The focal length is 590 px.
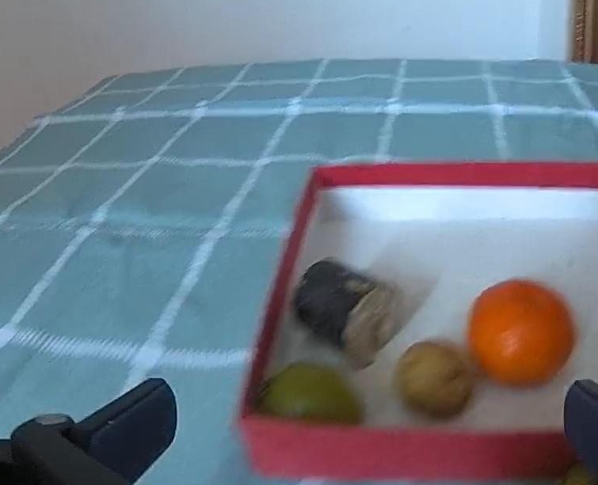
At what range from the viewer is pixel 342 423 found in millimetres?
185

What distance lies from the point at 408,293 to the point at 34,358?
0.18 metres

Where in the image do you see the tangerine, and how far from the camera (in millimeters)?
(520, 329), 197 millimeters

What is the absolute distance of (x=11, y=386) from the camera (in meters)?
0.25

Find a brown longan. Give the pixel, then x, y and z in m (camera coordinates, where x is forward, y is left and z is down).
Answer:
[434,377], at (0.197, -0.046, 0.047)

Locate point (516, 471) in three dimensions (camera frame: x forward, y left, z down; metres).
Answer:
(0.172, -0.069, 0.075)

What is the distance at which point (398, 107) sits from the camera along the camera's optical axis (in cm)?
49.6

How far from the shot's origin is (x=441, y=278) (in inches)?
10.99

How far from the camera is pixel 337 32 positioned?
825 millimetres

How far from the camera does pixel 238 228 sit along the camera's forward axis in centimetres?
34.7

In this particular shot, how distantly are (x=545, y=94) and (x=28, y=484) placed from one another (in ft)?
1.73

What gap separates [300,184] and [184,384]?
0.592 feet

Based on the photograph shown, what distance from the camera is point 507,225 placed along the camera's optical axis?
310 millimetres

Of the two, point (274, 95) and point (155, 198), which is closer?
point (155, 198)

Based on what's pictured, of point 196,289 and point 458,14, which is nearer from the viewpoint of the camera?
point 196,289

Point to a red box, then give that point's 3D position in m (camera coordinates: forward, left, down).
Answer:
[402,456], at (0.175, -0.031, 0.067)

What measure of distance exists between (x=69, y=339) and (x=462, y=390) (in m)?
0.19

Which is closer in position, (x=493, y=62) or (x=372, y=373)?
(x=372, y=373)

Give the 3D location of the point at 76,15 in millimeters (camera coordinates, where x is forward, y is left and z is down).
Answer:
(784, 336, -330)

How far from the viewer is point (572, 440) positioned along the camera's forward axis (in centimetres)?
12.1
